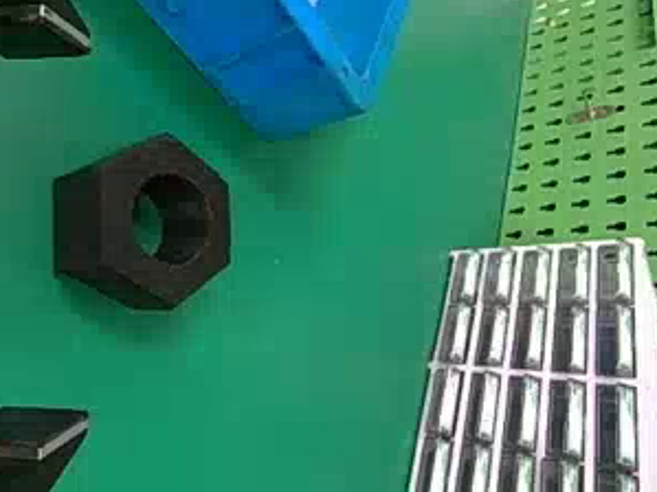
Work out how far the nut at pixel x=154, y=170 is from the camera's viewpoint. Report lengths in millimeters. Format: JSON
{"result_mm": 251}
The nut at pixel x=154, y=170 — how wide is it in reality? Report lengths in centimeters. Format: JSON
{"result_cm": 9.3}
